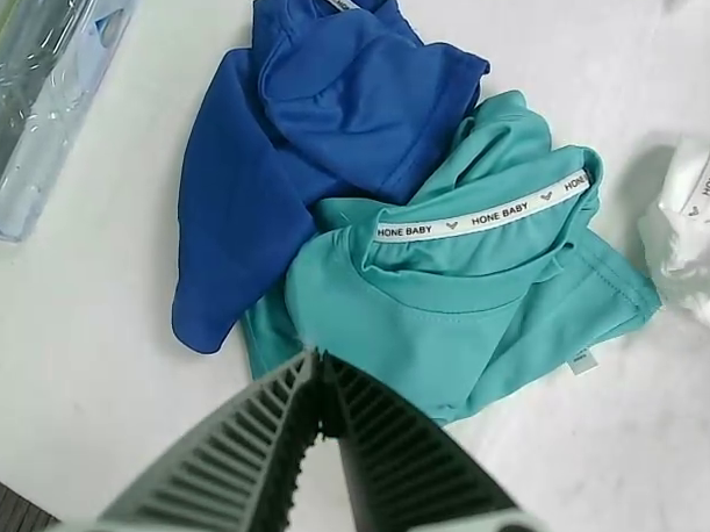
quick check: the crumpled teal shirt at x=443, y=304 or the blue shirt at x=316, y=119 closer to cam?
crumpled teal shirt

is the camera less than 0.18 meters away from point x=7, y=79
No

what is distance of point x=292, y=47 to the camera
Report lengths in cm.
30.5

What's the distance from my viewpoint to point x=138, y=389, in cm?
34.9

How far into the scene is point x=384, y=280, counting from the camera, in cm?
26.9

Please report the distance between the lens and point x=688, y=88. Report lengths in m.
0.301

